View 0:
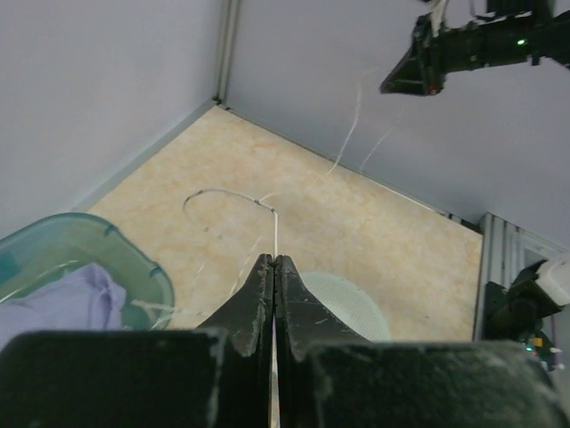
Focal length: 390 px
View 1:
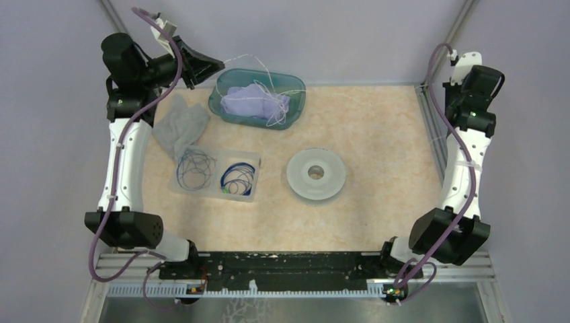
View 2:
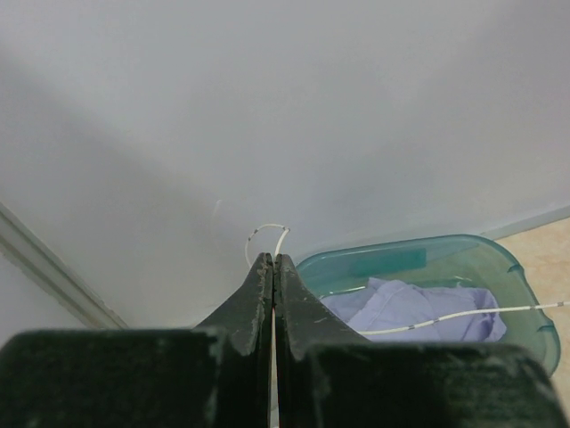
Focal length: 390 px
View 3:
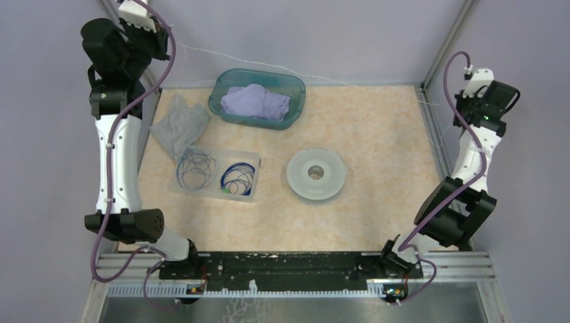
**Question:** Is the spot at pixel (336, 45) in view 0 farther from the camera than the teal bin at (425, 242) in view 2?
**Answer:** yes

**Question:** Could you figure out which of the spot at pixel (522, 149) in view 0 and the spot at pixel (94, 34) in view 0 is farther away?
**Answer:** spot at pixel (522, 149) in view 0

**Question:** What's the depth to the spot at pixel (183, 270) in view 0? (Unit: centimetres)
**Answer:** 63.9

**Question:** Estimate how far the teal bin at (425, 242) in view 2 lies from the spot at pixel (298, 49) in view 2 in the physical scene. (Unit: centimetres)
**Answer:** 39.1

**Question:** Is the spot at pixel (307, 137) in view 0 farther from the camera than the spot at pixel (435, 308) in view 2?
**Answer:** yes

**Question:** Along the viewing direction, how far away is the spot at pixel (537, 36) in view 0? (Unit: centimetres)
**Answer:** 44.9

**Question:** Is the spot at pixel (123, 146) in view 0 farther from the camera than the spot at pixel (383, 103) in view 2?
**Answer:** yes

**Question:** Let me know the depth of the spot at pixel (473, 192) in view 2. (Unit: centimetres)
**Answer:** 67.3

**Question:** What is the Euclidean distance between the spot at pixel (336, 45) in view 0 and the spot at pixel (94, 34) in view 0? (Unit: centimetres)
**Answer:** 48.9

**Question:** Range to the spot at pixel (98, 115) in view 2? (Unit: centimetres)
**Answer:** 42.7

